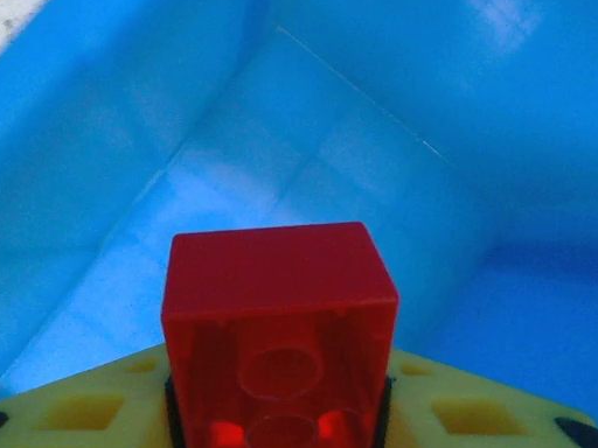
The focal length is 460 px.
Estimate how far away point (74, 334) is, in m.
0.162
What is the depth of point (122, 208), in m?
0.157
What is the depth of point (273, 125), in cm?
17.9
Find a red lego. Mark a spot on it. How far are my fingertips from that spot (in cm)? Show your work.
Where the fingertips would meet: at (278, 368), depth: about 9.3 cm
Red lego: at (278, 317), depth: about 6.2 cm
Forward = object depth - fingertip depth = 6.2 - 9.3 = -3.1 cm
Right of the fingertips: about 0.0 cm
Down from the fingertips: about -1.8 cm
Distance = sqrt(forward^2 + right^2 + down^2) = sqrt((-3.1)^2 + 0.0^2 + (-1.8)^2) = 3.6 cm
